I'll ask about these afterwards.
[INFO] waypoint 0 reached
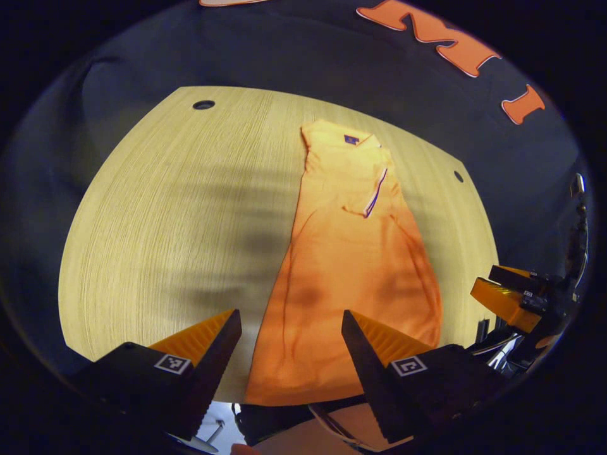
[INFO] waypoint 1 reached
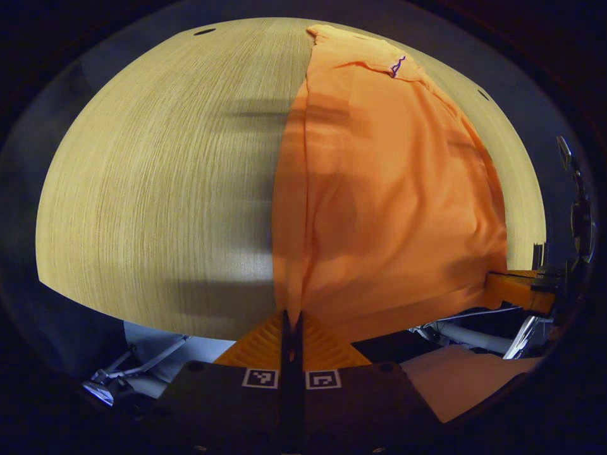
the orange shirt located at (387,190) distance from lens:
16.6cm
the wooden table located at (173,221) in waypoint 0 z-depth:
24.6cm
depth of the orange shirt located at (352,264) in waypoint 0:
27.6cm
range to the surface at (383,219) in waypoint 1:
16.1cm
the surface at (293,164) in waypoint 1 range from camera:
15.7cm
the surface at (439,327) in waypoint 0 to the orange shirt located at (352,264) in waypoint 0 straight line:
22.5cm
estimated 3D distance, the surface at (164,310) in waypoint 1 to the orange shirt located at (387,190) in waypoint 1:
23.6cm
